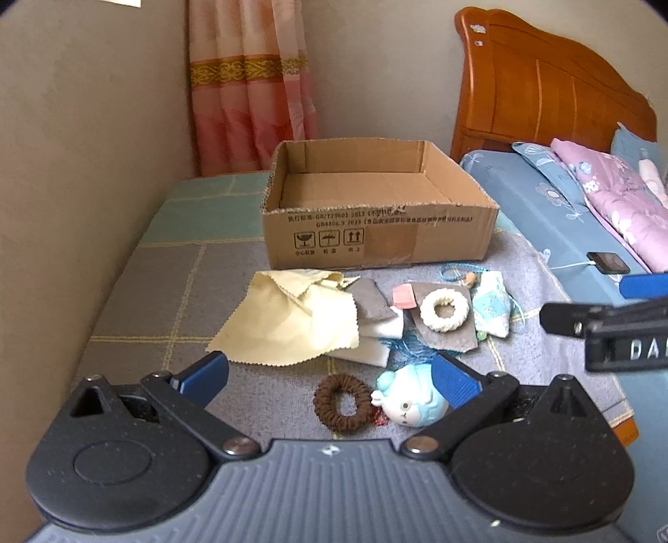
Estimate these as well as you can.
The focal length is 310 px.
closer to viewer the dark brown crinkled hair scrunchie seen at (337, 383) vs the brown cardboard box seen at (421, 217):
dark brown crinkled hair scrunchie
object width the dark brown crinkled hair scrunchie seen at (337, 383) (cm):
4.1
